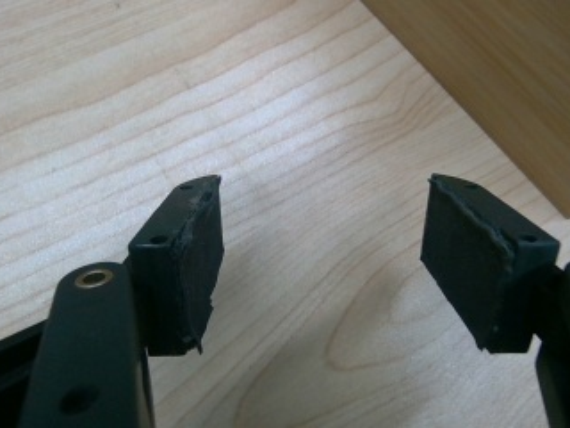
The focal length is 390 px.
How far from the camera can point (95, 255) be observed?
11.3cm

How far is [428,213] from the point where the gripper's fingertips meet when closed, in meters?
0.03

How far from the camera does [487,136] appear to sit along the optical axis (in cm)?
13.3

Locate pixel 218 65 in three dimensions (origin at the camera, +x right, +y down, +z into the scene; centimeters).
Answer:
(-2.4, -5.3, 13.9)

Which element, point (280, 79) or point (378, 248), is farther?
point (280, 79)

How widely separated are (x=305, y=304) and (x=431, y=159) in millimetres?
65

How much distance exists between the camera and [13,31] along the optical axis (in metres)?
0.14

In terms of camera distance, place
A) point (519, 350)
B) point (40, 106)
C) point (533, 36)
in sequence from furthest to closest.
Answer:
point (40, 106) → point (533, 36) → point (519, 350)

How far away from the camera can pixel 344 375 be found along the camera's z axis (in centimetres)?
10.4

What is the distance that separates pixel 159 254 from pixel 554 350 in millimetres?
72

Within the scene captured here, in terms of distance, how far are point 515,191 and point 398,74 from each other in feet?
0.19

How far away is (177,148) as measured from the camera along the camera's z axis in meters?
0.13

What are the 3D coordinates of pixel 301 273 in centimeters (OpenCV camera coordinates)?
(0.5, 1.7, 11.3)

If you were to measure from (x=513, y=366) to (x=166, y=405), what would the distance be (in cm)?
9.6

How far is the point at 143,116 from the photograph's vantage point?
0.427 feet

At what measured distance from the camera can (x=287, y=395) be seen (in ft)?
0.33

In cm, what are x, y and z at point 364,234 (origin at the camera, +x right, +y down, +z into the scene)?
(2.4, 0.6, 11.9)

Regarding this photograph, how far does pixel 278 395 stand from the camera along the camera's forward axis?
0.10m

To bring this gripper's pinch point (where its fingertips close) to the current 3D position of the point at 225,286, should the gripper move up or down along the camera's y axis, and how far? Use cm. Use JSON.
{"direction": "down", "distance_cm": 2.5}

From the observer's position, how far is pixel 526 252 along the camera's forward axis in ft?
0.22

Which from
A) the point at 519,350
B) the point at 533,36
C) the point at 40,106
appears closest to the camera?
the point at 519,350

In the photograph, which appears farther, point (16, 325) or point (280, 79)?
point (280, 79)

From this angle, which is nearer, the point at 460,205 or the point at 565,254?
the point at 460,205

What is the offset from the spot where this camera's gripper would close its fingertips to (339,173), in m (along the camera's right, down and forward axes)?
(0.009, -0.008, 0.018)

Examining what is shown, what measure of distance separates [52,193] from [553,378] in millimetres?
133

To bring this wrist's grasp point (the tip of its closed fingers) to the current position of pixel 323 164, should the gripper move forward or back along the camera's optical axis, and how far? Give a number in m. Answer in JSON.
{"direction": "forward", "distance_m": 0.019}

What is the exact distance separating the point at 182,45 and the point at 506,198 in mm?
126
